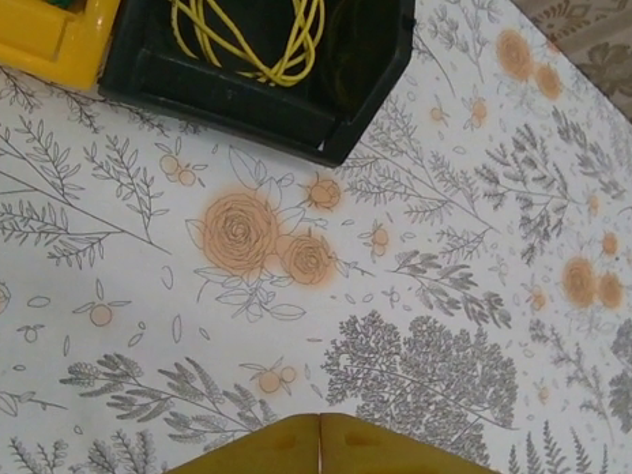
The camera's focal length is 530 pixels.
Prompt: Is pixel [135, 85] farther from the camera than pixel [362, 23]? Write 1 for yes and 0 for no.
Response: 0

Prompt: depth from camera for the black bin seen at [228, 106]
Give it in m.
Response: 0.238

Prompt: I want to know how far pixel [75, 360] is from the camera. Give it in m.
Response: 0.227

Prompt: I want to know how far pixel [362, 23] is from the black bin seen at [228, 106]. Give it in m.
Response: 0.086

